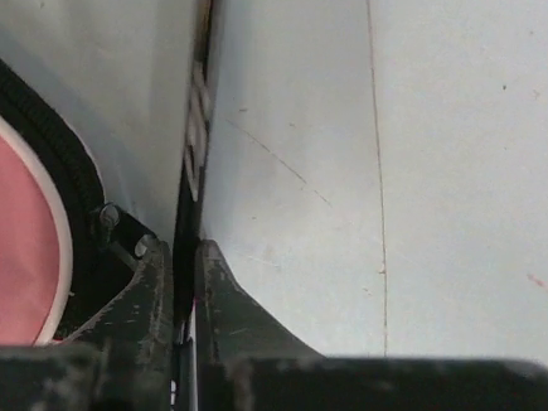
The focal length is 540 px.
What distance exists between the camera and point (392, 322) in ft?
0.518

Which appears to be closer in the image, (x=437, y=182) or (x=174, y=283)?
(x=174, y=283)

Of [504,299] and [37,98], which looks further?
[504,299]

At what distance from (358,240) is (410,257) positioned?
0.048ft

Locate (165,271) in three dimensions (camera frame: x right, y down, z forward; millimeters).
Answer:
(-24, 14, 117)

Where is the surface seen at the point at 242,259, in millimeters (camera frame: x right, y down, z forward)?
(-9, 15, 150)

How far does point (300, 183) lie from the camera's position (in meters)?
0.145

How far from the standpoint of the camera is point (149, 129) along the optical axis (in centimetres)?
13.9

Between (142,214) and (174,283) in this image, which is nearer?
(174,283)

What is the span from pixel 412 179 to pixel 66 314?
0.310ft

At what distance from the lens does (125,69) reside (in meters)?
0.134

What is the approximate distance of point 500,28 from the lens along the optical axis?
0.452ft

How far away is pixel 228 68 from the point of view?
136 millimetres

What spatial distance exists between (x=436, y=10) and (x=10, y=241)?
0.115m

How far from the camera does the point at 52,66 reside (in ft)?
0.436

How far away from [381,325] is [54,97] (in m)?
0.109

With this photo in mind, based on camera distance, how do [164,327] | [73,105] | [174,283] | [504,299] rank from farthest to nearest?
[504,299] > [73,105] > [174,283] > [164,327]

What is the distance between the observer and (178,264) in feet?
0.424

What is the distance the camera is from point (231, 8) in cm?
13.2

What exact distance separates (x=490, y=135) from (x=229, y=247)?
2.84 inches

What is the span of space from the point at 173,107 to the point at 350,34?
1.87 inches

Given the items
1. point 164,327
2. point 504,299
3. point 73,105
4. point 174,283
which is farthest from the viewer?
point 504,299

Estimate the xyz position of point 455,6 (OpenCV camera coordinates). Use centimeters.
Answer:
(4.2, -4.7, 13.6)
